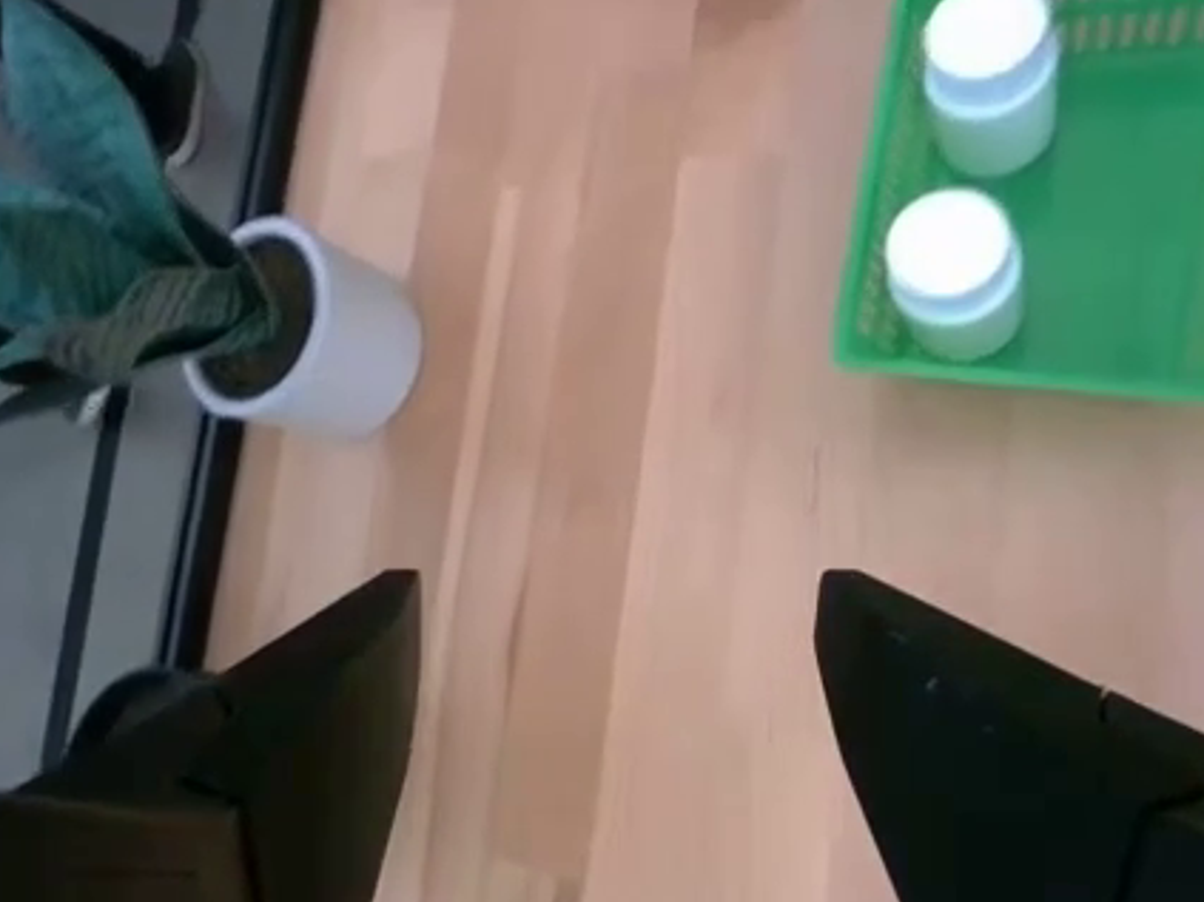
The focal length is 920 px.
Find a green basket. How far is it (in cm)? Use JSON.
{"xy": [1139, 203], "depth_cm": 32.2}
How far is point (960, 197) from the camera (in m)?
0.285
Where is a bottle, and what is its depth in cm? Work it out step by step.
Pixel: (989, 38)
Edge pixels: (926, 75), (1054, 75)
Size in pixels = 1054 − 926 = 128 px
Actual size ≈ 4.0 cm
Depth = focal length × actual size / size in pixels = 920 × 4.0 / 128 = 28.8 cm
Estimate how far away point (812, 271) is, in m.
0.378
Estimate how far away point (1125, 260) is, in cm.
32.1
